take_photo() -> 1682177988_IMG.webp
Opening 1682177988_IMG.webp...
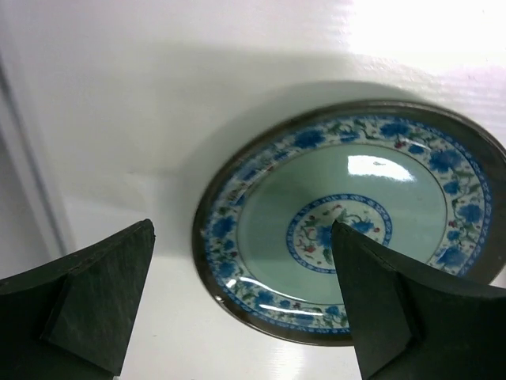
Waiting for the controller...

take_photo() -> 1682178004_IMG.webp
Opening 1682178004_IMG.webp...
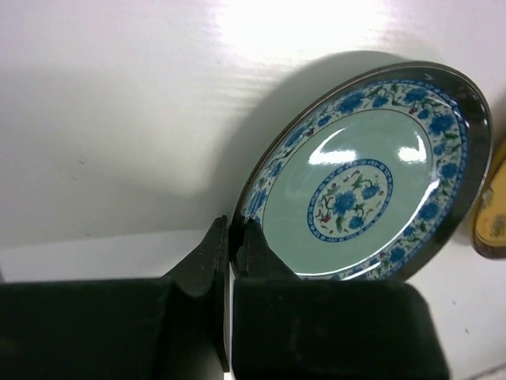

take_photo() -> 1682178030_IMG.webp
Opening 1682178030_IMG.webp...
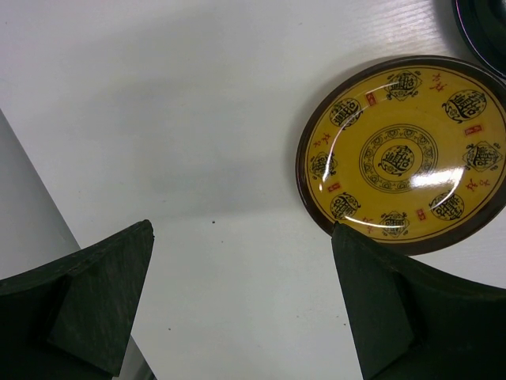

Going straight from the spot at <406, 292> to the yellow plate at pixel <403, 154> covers 17.4 centimeters.
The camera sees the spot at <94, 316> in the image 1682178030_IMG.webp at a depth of 9.6 centimeters.
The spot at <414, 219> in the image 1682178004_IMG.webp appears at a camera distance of 19.7 centimeters.
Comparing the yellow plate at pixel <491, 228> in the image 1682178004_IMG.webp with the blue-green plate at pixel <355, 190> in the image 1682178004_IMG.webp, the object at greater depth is the yellow plate.
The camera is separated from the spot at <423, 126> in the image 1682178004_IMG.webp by 16.0 centimeters.
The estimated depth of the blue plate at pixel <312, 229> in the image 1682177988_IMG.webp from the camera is 16.1 centimeters.
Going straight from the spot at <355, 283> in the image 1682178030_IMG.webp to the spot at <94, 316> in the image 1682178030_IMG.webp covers 9.0 centimeters.
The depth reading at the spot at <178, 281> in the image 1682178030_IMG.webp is 34.1 centimeters.
